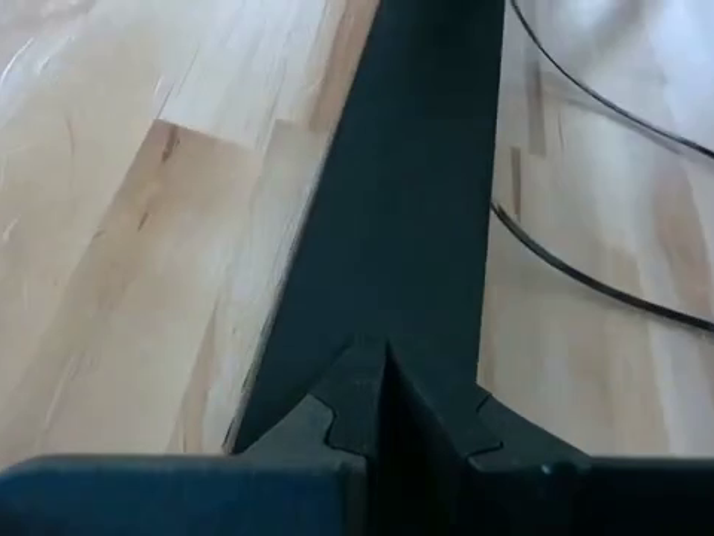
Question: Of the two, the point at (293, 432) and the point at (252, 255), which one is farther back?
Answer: The point at (252, 255).

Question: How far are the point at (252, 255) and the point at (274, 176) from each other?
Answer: 3.0 cm.

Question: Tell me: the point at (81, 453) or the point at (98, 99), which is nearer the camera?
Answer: The point at (81, 453).

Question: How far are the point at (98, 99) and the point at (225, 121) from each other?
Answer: 4.0 cm.

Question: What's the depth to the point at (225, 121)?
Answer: 15.9 cm.

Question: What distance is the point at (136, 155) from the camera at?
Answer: 14.4 cm.

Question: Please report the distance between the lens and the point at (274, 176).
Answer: 15.6 cm.

